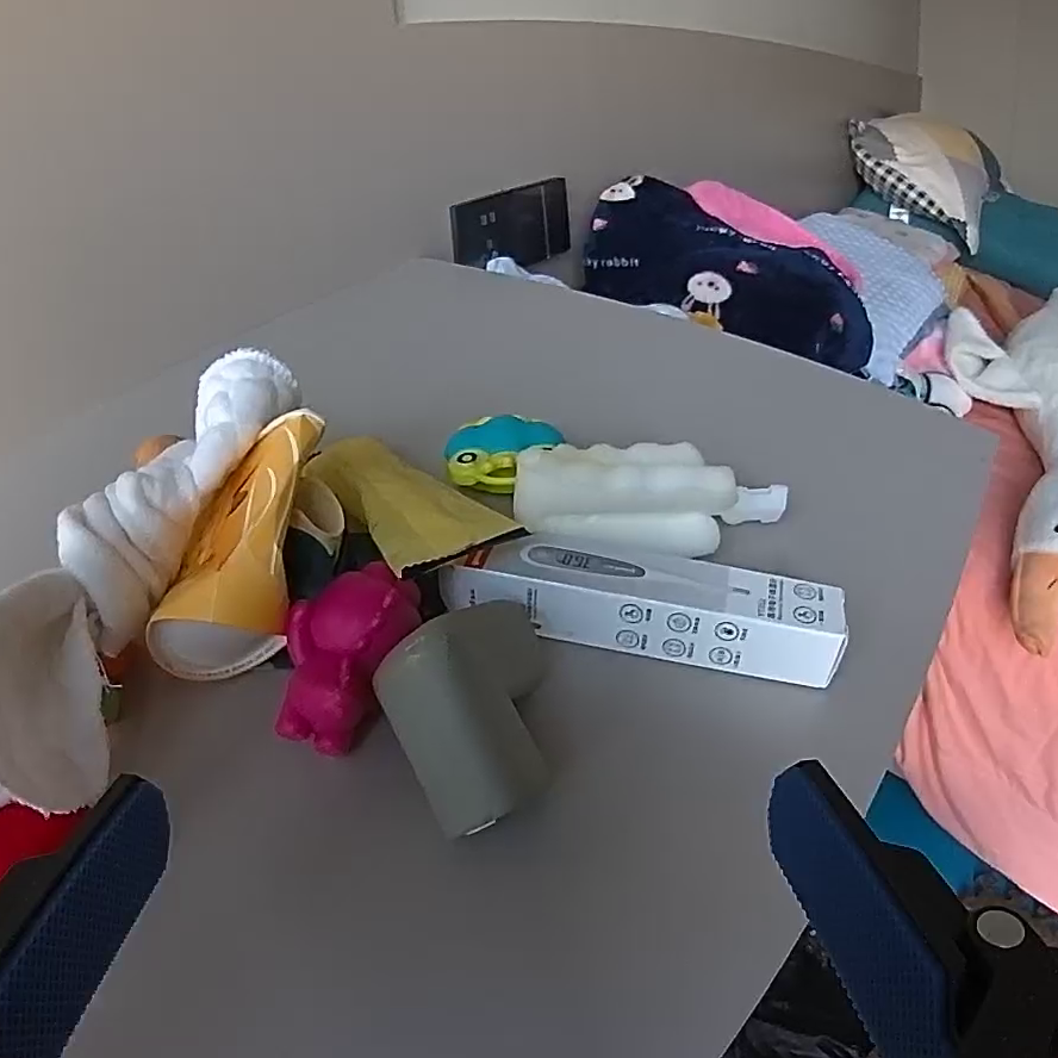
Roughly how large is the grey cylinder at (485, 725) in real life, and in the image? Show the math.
Real size ≈ 5.8 cm
Endpoints: (433, 619), (526, 807)
Size in the image = sqrt((526 - 433)^2 + (807 - 619)^2) = 210 px
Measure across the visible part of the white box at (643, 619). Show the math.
Real size ≈ 3.5 cm
Endpoints: (637, 655), (655, 555)
Size in the image = sqrt((655 - 637)^2 + (655 - 555)^2) = 102 px
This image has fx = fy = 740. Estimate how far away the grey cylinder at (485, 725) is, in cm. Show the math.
Distance from the camera = focal length * real size / size in the image = 740 * 5.8 / 210 = 20.4 cm
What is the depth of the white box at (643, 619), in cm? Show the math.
Distance from the camera = focal length * real size / size in the image = 740 * 3.5 / 102 = 25.4 cm
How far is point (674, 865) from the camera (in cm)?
19.4
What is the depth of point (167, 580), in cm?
24.6
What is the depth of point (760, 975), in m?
0.17
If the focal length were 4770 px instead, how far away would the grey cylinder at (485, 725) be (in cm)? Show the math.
Distance from the camera = focal length * real size / size in the image = 4770 * 5.8 / 210 = 131.7 cm
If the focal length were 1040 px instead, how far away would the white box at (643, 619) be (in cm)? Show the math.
Distance from the camera = focal length * real size / size in the image = 1040 * 3.5 / 102 = 35.7 cm
